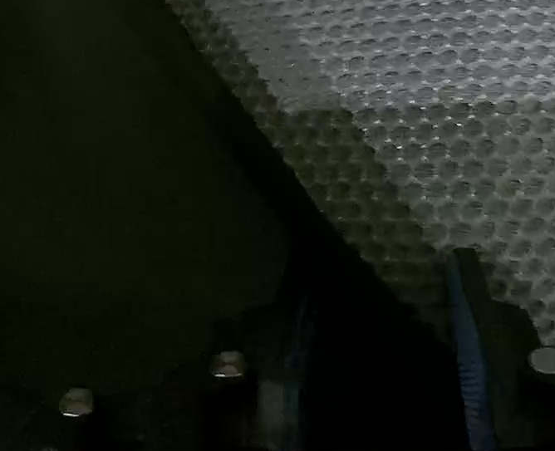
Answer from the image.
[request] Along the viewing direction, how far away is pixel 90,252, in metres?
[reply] 0.140
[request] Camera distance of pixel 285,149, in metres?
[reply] 0.132
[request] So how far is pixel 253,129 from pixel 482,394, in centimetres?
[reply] 9.0
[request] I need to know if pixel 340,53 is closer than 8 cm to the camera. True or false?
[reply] false
